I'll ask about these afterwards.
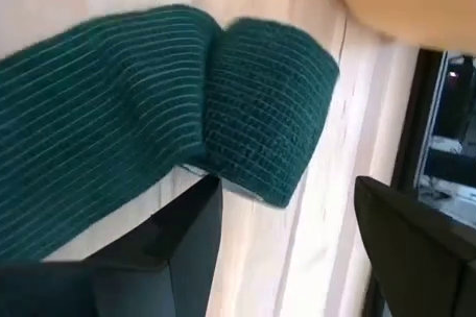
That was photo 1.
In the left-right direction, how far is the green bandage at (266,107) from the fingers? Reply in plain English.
I'd say 0.8 cm to the left.
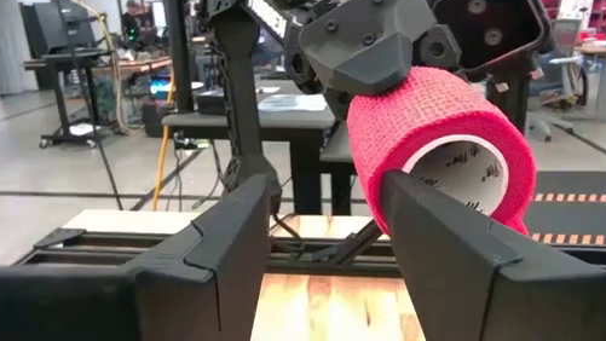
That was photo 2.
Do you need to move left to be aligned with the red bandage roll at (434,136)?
Nope.
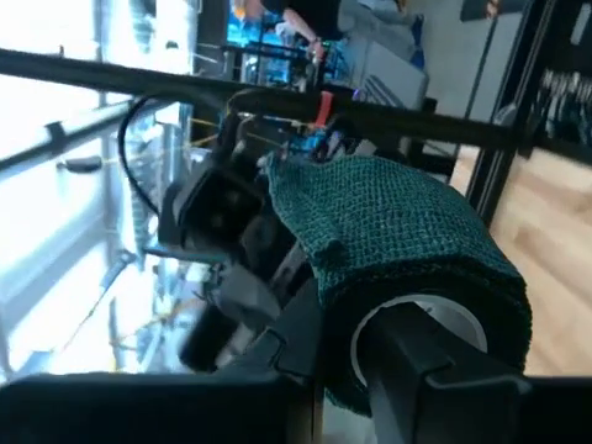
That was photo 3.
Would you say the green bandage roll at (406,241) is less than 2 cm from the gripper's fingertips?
Nope.
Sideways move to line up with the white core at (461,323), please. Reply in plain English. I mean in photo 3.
It comes to 2.5 cm to the right.
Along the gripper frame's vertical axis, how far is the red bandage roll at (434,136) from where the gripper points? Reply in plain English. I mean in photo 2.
Go 2.0 cm up.
